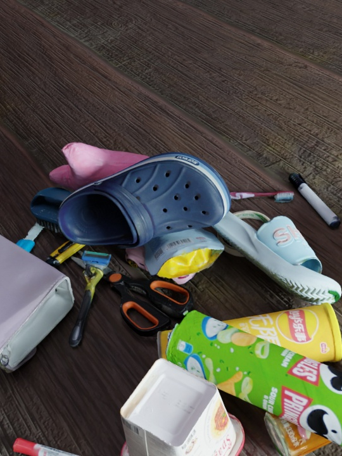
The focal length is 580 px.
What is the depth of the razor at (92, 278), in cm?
81.8
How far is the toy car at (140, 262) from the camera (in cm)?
85.3
